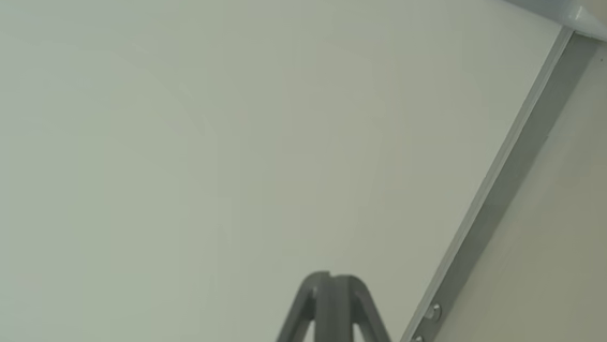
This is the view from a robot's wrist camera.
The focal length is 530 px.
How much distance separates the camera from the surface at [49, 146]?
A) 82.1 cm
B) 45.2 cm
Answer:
A
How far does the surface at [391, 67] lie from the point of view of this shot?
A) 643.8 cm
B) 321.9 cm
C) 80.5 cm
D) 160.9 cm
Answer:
C
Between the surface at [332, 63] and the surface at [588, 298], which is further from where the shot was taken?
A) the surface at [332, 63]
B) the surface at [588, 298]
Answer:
A
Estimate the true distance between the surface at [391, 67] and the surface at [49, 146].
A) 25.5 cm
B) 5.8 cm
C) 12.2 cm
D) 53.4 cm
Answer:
D
